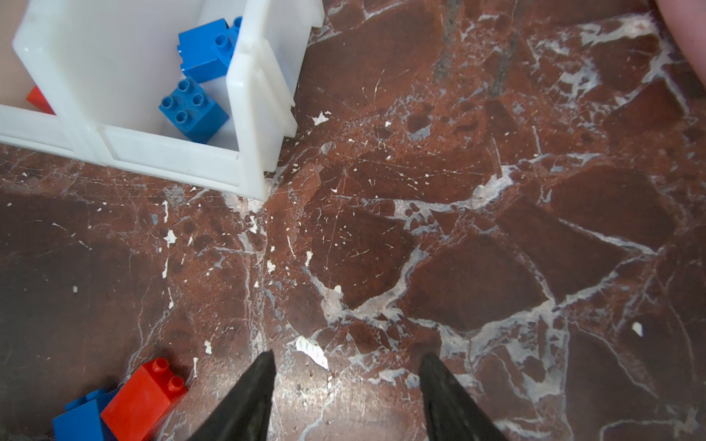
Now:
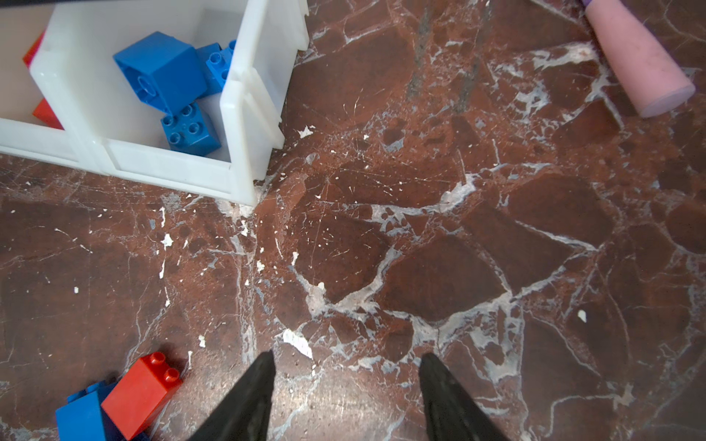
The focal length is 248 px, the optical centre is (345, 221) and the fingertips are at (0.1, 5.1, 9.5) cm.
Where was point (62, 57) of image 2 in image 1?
[49, 29]
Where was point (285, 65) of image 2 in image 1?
[298, 44]
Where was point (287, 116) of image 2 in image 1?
[300, 101]
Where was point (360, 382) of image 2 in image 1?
[381, 397]
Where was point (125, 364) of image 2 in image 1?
[126, 370]
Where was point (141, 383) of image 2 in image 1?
[143, 391]
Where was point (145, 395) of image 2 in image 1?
[147, 405]
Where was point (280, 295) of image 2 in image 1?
[293, 299]
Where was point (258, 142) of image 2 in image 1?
[269, 128]
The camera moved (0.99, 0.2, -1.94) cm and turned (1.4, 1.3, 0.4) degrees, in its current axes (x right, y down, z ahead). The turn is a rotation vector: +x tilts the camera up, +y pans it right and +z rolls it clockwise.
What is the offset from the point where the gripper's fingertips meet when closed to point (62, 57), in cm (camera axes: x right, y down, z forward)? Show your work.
In image 1: (49, 29)
Lens distortion: small
Without the rotation = (49, 29) rotated by (-1.4, -1.3, -0.4) degrees = (39, 35)
Shift in x = 39 − 62 = -23 px
Pixels from centre = 39 − 345 = -306 px
Depth = (focal length × move right − pixels from centre × move ahead) / shift = (248 × 0.99 − (-306) × (-1.94)) / (-23) = (245.52 − 593.64) / (-23) = -348.12 / (-23) = 15.1 cm
Right of the camera ≈ -17.3 cm
Down from the camera ≈ -9.4 cm
Offset = (right, down, depth) − fingertips = (-17.3, -9.4, 15.1) − (0.1, 5.1, 9.5) = (-17.4, -14.5, 5.6) cm
Is that point where the fingertips would close? no
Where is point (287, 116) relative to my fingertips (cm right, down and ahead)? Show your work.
In image 1: (300, 101)
Lens distortion: small
Without the rotation = (300, 101) rotated by (-1.4, -1.3, -0.4) degrees = (294, 108)
Shift in y = 108 − 116 = -8 px, too small to triangulate
Estimated depth ≈ 21.8 cm
Right of the camera ≈ -5.1 cm
Down from the camera ≈ -8.6 cm
Offset = (right, down, depth) − fingertips = (-5.1, -8.6, 21.8) − (0.1, 5.1, 9.5) = (-5.2, -13.7, 12.3) cm
Is that point where the fingertips would close? no
